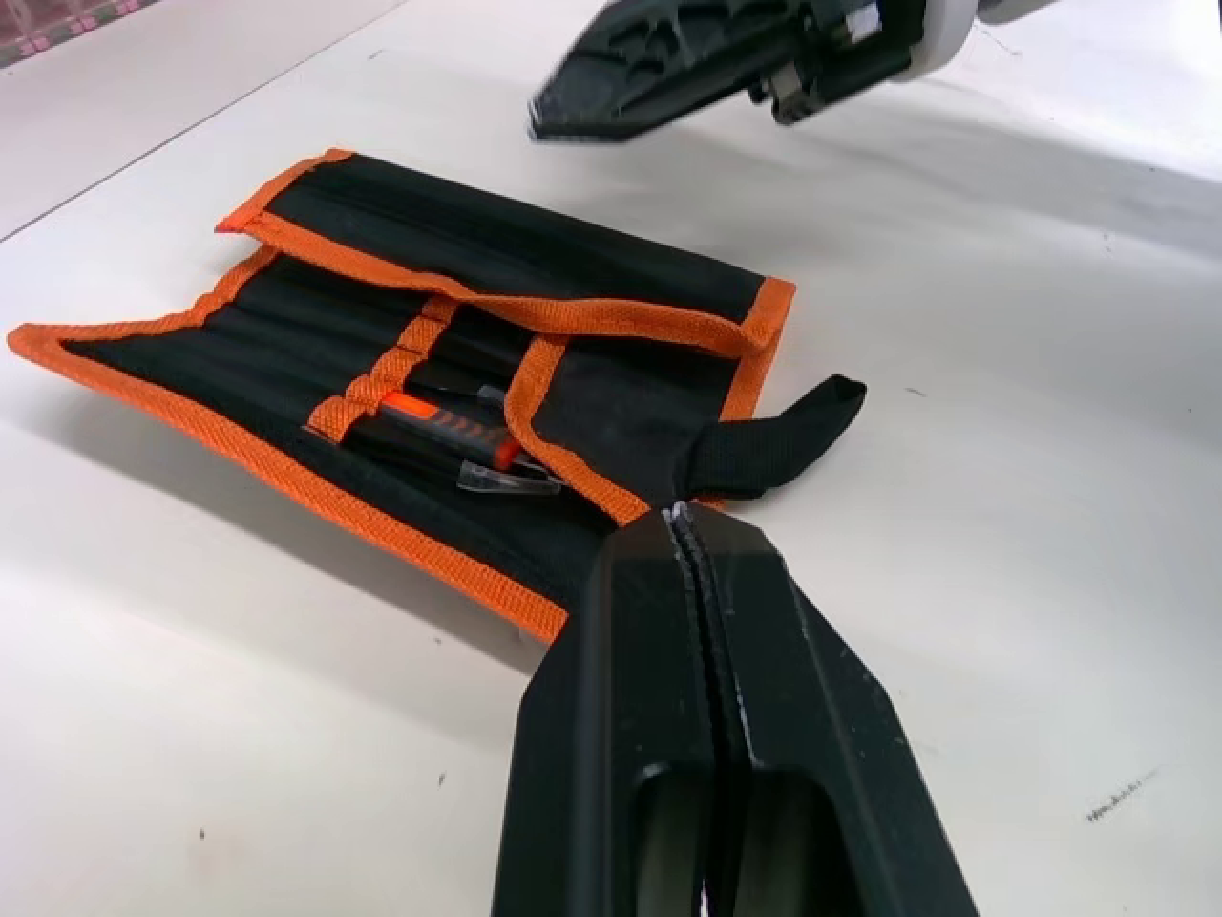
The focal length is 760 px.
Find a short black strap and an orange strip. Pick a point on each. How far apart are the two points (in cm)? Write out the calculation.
Short black strap: at (739, 459), depth ≈ 18.7 cm
Orange strip: at (346, 409), depth ≈ 19.0 cm
Gap in the image plane ≈ 10.0 cm
Depth gap = 19.0 - 18.7 = 0.3 cm
Straight-line distance = sqrt(gap in the image plane^2 + depth gap^2) = sqrt(10.0^2 + 0.3^2) = 10.0 cm
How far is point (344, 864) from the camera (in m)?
0.14
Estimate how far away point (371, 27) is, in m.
0.35
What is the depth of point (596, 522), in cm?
17.8
